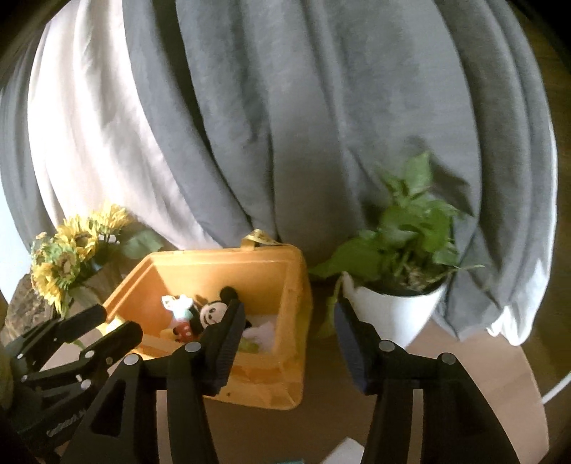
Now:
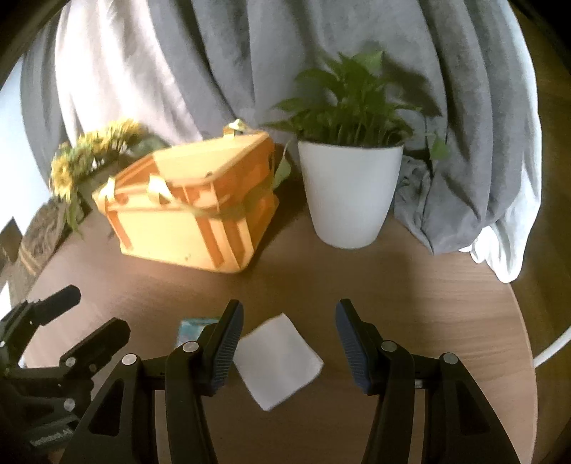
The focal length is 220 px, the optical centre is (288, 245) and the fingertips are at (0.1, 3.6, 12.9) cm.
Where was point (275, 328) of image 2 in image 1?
[347, 451]
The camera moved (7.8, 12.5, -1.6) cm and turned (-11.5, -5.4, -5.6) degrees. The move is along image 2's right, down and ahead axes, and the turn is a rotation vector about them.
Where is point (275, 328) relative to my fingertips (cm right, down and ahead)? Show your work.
In image 1: (347, 451)
Lens distortion: too large to triangulate
Estimated depth ≈ 21.9 cm
Right of the camera ≈ -1.4 cm
Down from the camera ≈ 8.7 cm
Offset = (right, down, depth) - fingertips = (-1.4, 8.7, 21.9) - (0.1, 3.6, 12.9) = (-1.5, 5.1, 9.0) cm
Between the fingers? no
